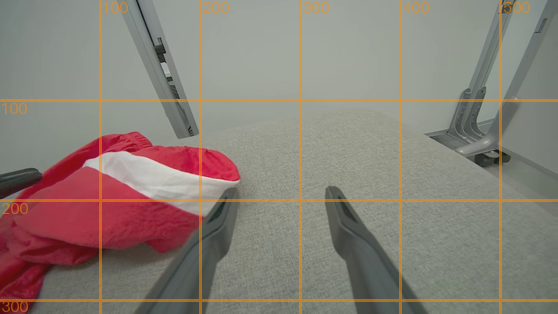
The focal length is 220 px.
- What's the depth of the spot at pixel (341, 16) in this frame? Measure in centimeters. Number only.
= 56.8
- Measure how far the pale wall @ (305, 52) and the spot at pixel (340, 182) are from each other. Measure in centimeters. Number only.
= 51.2
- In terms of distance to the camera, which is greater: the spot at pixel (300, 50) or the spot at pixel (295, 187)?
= spot at pixel (300, 50)
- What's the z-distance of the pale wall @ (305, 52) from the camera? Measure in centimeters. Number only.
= 60.4
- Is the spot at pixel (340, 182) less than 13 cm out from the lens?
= No.
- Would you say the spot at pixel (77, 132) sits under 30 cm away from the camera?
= No.
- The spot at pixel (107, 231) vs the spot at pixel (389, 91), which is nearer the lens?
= spot at pixel (107, 231)
